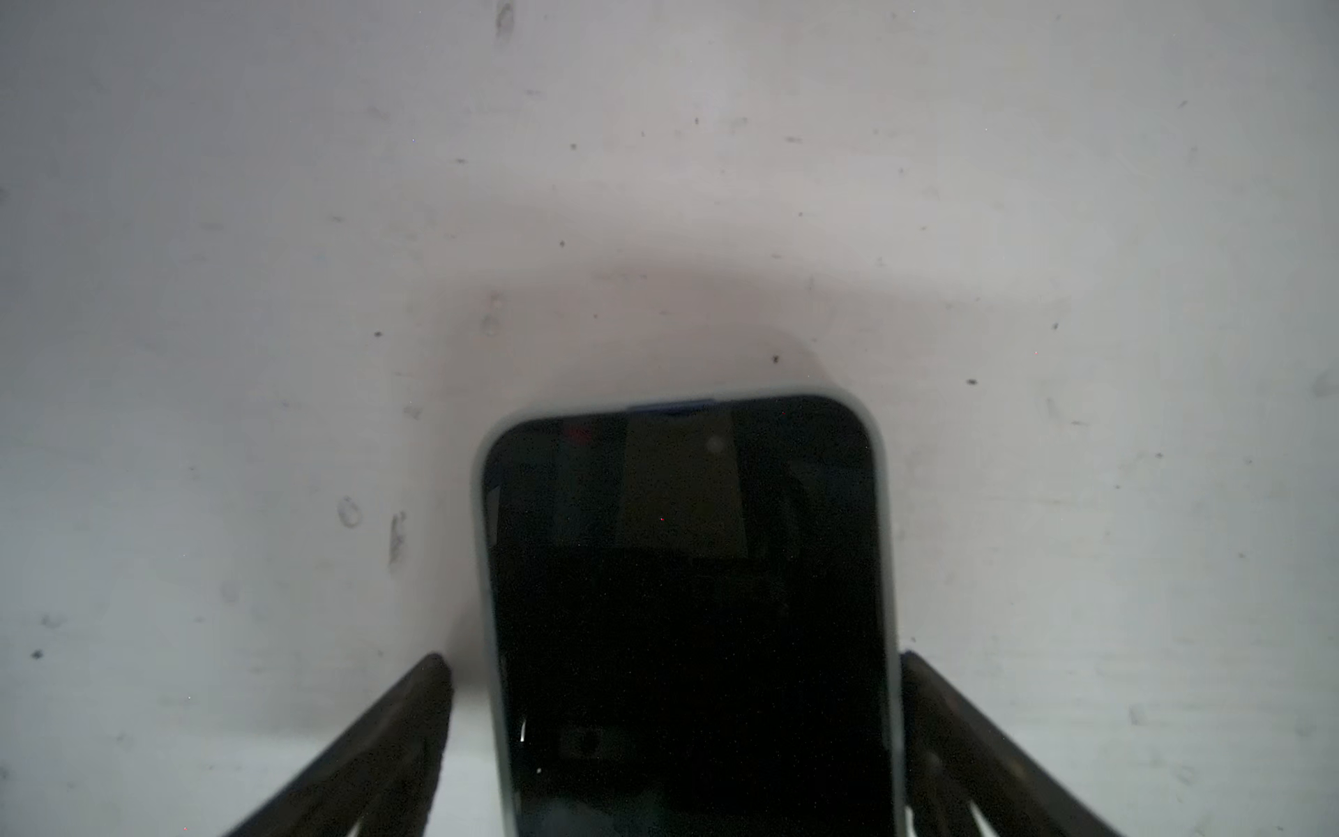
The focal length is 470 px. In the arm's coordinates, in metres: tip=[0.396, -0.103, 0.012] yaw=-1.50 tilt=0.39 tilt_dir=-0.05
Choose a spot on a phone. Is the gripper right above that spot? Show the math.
Phone: at (662, 725)
Going straight down, the gripper lands at: (662, 680)
Offset right in the picture ≈ -0.001 m
Offset up in the picture ≈ -0.002 m
Picture right, in the arm's axes = (cos(yaw), sin(yaw)) = (cos(-1.50), sin(-1.50)) = (0.071, -0.997)
Picture up, in the arm's axes = (-sin(yaw), cos(yaw)) = (0.997, 0.071)
Move = offset right × picture right + offset up × picture up = -0.001 × (0.071, -0.997) + (-0.002) × (0.997, 0.071) = (-0.002, 0.001) m
New position = tip + move = (0.396, -0.103) + (-0.002, 0.001) = (0.394, -0.102) m
Length of the move = √((-0.002)² + 0.001²) = 0.002 m
Lined up (within 0.02 m)? 0.002 < 0.02, so yes
